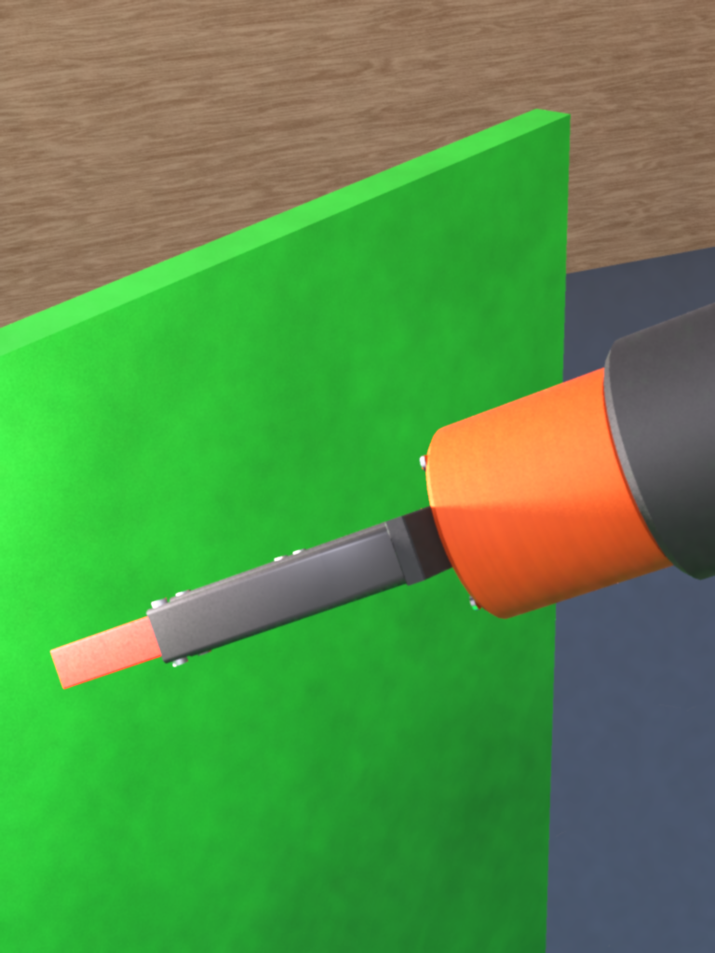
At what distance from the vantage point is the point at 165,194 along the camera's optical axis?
11.742 feet

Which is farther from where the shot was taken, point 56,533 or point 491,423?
point 56,533

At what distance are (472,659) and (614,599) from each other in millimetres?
1814

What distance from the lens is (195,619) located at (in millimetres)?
519

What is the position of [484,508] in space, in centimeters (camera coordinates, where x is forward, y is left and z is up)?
(50.9, -3.5, -0.9)

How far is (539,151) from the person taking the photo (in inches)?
35.17

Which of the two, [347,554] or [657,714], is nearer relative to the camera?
[347,554]

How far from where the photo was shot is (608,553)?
0.504 m

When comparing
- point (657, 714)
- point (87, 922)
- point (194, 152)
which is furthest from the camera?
point (194, 152)

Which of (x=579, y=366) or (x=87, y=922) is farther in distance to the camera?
(x=579, y=366)

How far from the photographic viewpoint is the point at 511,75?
379.8 cm

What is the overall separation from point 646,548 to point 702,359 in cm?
5.6

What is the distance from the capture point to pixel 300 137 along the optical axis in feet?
11.980

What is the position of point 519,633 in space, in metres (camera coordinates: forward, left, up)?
(1.005, -0.089, -0.086)

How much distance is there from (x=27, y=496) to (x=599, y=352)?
3042 millimetres

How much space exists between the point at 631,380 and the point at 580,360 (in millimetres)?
3135

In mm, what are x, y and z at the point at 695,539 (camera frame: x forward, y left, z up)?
(489, -91, -17)

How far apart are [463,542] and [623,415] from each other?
0.195ft

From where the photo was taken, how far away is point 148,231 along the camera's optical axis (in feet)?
11.792

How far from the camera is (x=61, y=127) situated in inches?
135.34

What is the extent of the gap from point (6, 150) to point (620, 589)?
1459 mm

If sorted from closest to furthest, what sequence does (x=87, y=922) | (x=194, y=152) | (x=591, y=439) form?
(x=591, y=439) < (x=87, y=922) < (x=194, y=152)

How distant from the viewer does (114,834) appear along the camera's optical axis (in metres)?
0.756
